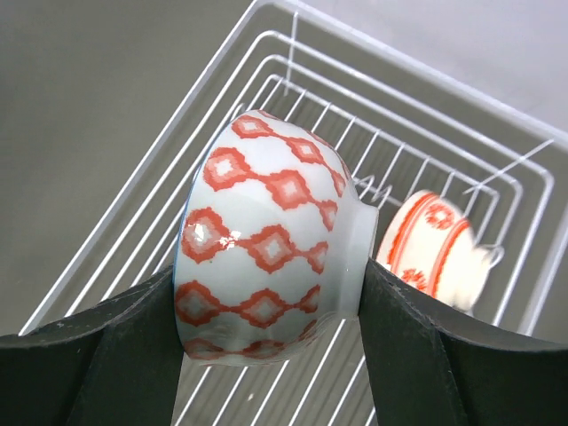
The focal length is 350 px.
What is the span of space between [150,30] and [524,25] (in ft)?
1.302

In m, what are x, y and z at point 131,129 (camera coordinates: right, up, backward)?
(-0.171, 0.098, -0.389)

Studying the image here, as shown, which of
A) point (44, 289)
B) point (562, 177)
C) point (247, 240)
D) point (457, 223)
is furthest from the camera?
point (562, 177)

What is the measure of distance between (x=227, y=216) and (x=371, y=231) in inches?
2.15

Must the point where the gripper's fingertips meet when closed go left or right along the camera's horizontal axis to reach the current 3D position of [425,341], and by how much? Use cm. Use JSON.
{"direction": "right", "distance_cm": 3.7}

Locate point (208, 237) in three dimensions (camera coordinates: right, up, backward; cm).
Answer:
(-2.3, -0.7, -10.7)

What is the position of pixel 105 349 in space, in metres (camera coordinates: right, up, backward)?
(-0.037, -0.028, -0.072)

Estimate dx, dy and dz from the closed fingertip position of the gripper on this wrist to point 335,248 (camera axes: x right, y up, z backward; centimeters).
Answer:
(2.1, 0.9, 3.1)

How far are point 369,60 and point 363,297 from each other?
356 millimetres

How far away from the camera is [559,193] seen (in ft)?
1.255

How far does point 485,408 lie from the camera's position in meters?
0.060

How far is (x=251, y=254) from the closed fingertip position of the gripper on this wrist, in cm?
4.4

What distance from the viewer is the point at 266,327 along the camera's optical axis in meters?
0.112

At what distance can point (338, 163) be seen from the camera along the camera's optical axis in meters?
0.133

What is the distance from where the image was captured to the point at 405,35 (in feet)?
1.248

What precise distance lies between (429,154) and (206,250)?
33.9 centimetres

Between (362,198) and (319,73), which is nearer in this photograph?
(362,198)

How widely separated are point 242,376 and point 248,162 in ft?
0.908

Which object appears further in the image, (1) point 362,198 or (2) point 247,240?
(1) point 362,198

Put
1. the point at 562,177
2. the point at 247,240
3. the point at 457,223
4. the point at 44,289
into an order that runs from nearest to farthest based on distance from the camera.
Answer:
the point at 247,240 → the point at 457,223 → the point at 44,289 → the point at 562,177

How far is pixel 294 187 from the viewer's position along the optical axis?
4.44 inches

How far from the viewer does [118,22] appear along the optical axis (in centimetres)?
42.1

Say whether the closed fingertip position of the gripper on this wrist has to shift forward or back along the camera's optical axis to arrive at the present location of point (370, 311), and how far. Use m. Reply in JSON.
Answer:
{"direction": "back", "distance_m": 0.022}

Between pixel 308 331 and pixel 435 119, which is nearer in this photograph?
pixel 308 331

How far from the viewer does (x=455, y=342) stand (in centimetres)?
6.7

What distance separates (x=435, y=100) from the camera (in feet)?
1.311

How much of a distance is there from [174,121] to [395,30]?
26.6 cm
